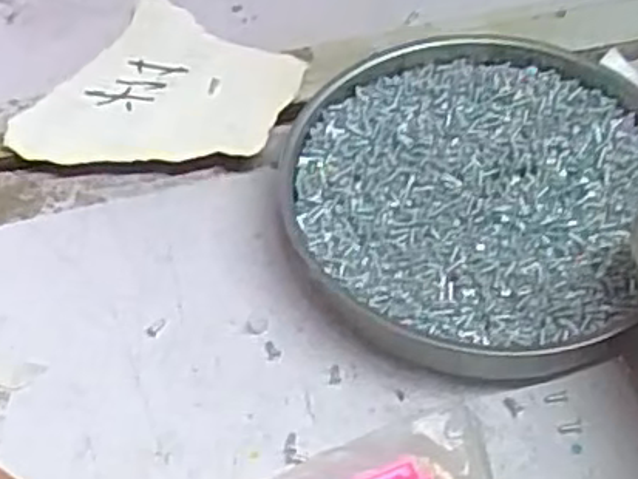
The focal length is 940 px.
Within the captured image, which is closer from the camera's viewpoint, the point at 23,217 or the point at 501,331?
the point at 501,331

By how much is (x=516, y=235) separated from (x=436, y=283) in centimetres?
3.3

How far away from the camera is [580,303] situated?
294mm

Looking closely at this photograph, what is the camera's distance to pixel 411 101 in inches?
13.79

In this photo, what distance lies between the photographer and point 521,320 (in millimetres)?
296

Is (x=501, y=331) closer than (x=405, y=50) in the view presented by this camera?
Yes

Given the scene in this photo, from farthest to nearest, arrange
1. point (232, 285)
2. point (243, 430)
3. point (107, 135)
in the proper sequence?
1. point (107, 135)
2. point (232, 285)
3. point (243, 430)

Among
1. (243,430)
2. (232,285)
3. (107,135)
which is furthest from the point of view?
(107,135)

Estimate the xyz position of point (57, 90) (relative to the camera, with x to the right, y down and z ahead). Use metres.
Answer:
(-0.102, -0.058, 0.367)

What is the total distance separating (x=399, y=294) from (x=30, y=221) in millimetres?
137

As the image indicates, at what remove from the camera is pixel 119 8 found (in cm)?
40.0

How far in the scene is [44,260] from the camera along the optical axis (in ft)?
1.080

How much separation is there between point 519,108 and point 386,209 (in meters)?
0.066

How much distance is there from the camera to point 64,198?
1.133 feet

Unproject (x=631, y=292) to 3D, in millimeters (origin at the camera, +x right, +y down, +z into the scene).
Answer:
(96, 16, 290)

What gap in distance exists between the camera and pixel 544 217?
1.051 feet

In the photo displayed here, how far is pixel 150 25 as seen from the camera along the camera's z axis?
389mm

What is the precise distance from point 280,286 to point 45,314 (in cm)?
7.8

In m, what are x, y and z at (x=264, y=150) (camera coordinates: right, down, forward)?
(-0.020, -0.034, 0.355)

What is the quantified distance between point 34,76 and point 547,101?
20.0cm

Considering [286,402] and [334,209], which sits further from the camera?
[334,209]

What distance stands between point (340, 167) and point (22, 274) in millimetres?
116

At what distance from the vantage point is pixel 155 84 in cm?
37.1
